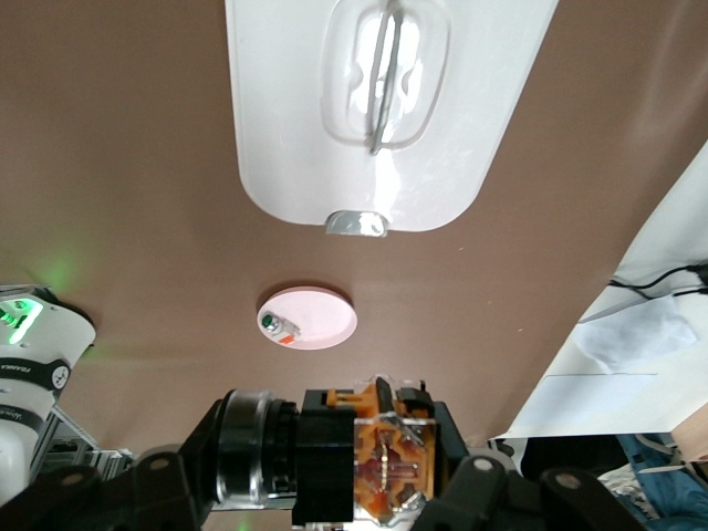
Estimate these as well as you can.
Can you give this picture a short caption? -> Robot gripper above a brown table
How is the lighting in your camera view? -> The scene is brightly lit, with shiny reflections on the white box and the brown tabletop.
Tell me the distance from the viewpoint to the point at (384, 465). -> 122 millimetres.
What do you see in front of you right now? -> I see my gripper over a brown table holding a small round pink dish with a little bottle in it and a shiny white container with a metal handle, with part of a white robot arm at the left.
